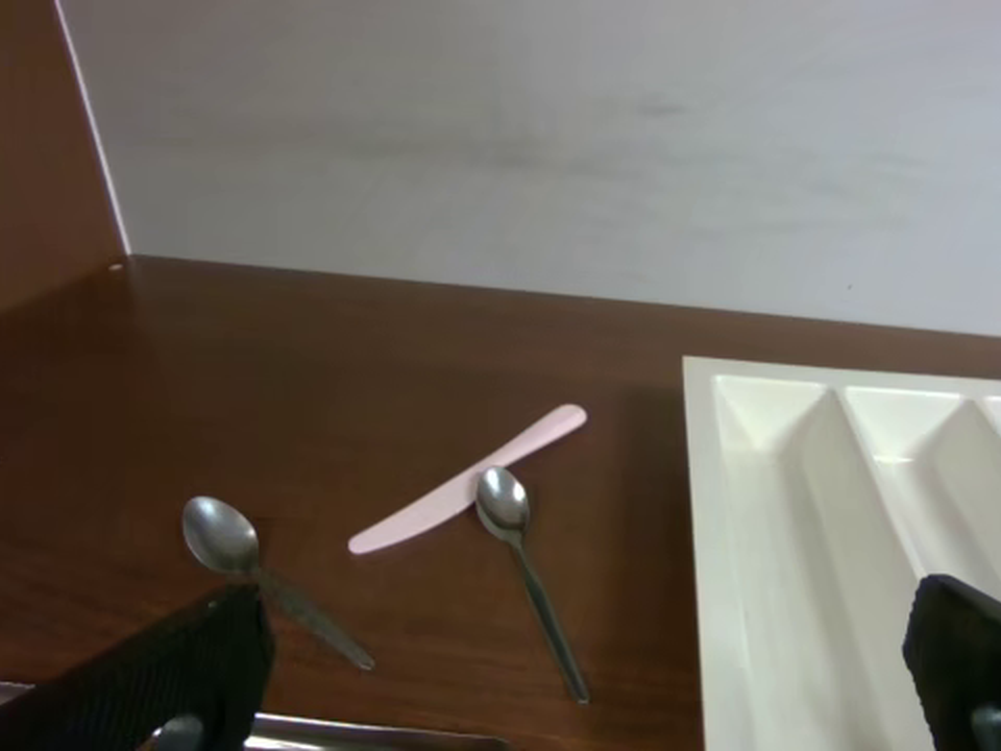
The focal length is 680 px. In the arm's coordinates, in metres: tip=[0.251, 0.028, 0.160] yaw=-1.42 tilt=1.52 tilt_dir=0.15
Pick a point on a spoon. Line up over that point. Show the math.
Spoon: pixel (220, 530)
Going straight down, the gripper lands: below the image
Gap right in the image ≈ -0.170 m
Gap up in the image ≈ 0.177 m
Image right, in the arm's axes = (cos(yaw), sin(yaw)) = (cos(-1.42), sin(-1.42)) = (0.150, -0.989)
Image up, in the arm's axes = (-sin(yaw), cos(yaw)) = (0.989, 0.150)
Move = gap right · image right + gap up · image up = -0.170 · (0.150, -0.989) + 0.177 · (0.989, 0.150) = (0.150, 0.195) m
New position = tip + move = (0.251, 0.028) + (0.150, 0.195) = (0.401, 0.223) m
Distance to move = √(0.150² + 0.195²) = 0.246 m
Lined up to begin with (within 0.02 m)? 0.246 ≥ 0.02, so no
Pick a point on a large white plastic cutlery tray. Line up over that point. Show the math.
Large white plastic cutlery tray: pixel (808, 533)
Going straight down, the gripper lands: below the image
Gap right in the image ≈ 0.124 m
Gap up in the image ≈ 0.213 m
Image right, in the arm's axes = (cos(yaw), sin(yaw)) = (cos(-1.42), sin(-1.42)) = (0.150, -0.989)
Image up, in the arm's axes = (-sin(yaw), cos(yaw)) = (0.989, 0.150)
Move = gap right · image right + gap up · image up = 0.124 · (0.150, -0.989) + 0.213 · (0.989, 0.150) = (0.229, -0.091) m
New position = tip + move = (0.251, 0.028) + (0.229, -0.091) = (0.480, -0.063) m
Distance to move = √(0.229² + (-0.091)²) = 0.246 m
Lined up to begin with (within 0.02 m)? 0.246 ≥ 0.02, so no
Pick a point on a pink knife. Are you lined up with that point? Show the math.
Pink knife: pixel (451, 497)
Going straight down, the gripper lands: below the image
Gap right in the image ≈ -0.071 m
Gap up in the image ≈ 0.226 m
Image right, in the arm's axes = (cos(yaw), sin(yaw)) = (cos(-1.42), sin(-1.42)) = (0.150, -0.989)
Image up, in the arm's axes = (-sin(yaw), cos(yaw)) = (0.989, 0.150)
Move = gap right · image right + gap up · image up = -0.071 · (0.150, -0.989) + 0.226 · (0.989, 0.150) = (0.213, 0.104) m
New position = tip + move = (0.251, 0.028) + (0.213, 0.104) = (0.464, 0.132) m
Distance to move = √(0.213² + 0.104²) = 0.237 m
Lined up (within 0.02 m)? 0.237 ≥ 0.02, so no
